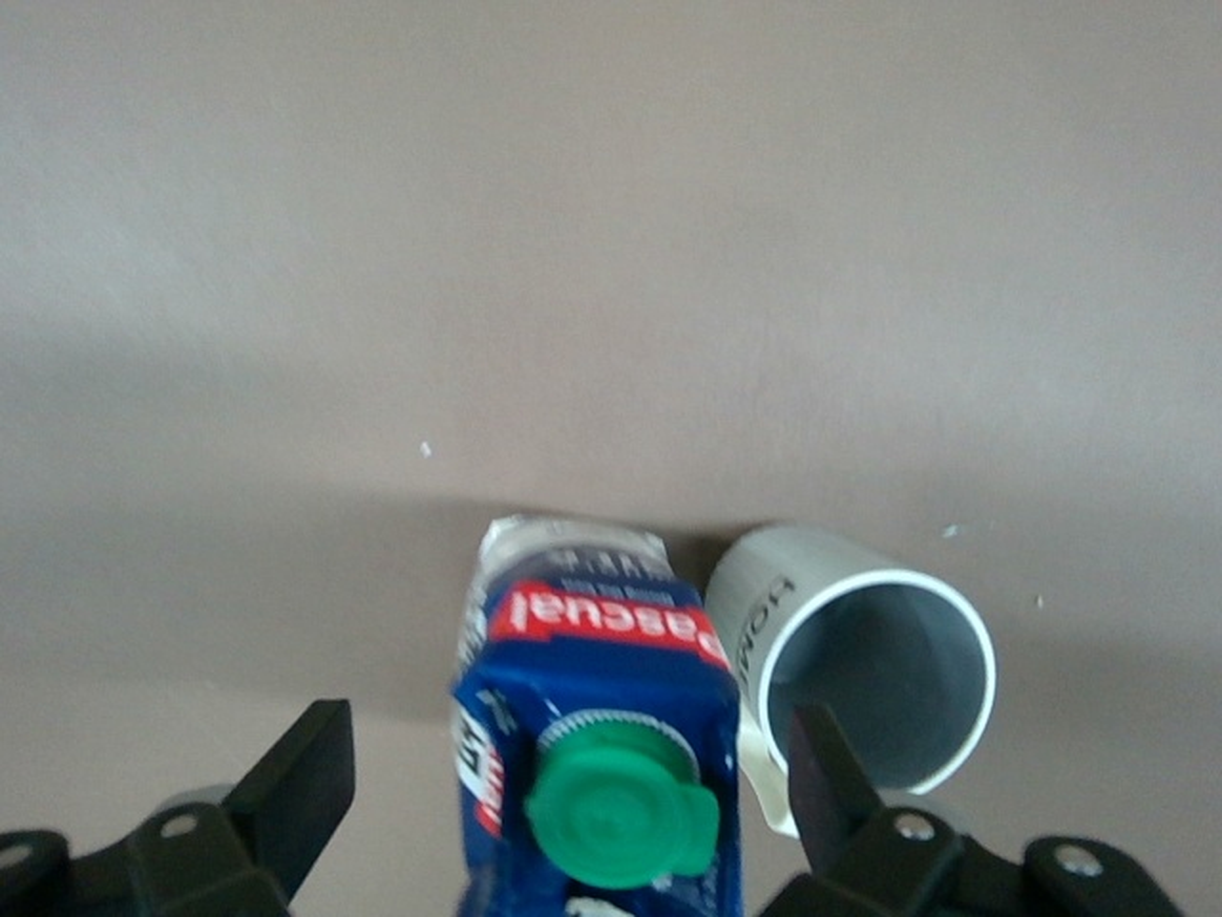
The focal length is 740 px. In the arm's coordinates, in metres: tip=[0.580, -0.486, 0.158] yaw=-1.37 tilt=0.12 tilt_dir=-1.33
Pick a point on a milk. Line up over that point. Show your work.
Milk: at (590, 660)
Going straight down, the gripper lands at: (570, 746)
Offset right in the image: about 0.006 m
Offset up in the image: about 0.017 m
Image right, in the arm's axes = (cos(yaw), sin(yaw)) = (cos(-1.37), sin(-1.37)) = (0.199, -0.980)
Image up, in the arm's axes = (-sin(yaw), cos(yaw)) = (0.980, 0.199)
Move = offset right * image right + offset up * image up = 0.006 * (0.199, -0.980) + 0.017 * (0.980, 0.199) = (0.018, -0.002) m
Goal = tip + move = (0.580, -0.486) + (0.018, -0.002) = (0.598, -0.488) m
Length of the move = sqrt(0.018^2 + (-0.002)^2) = 0.018 m
Lined up to begin with (within 0.02 m)? 0.018 < 0.02, so yes
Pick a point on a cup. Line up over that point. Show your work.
Cup: at (881, 660)
Going straight down, the gripper lands at: (570, 746)
Offset right in the image: about 0.125 m
Offset up in the image: about -0.027 m, after correcting for the viewing angle (in raw pixels, the point is above the landing spot)
Image right, in the arm's axes = (cos(yaw), sin(yaw)) = (cos(-1.37), sin(-1.37)) = (0.199, -0.980)
Image up, in the arm's axes = (-sin(yaw), cos(yaw)) = (0.980, 0.199)
Move = offset right * image right + offset up * image up = 0.125 * (0.199, -0.980) + (-0.027) * (0.980, 0.199) = (-0.002, -0.128) m
Goal = tip + move = (0.580, -0.486) + (-0.002, -0.128) = (0.578, -0.614) m
Length of the move = sqrt((-0.002)^2 + (-0.128)^2) = 0.128 m
Lined up to begin with (within 0.02 m)? 0.128 >= 0.02, so no
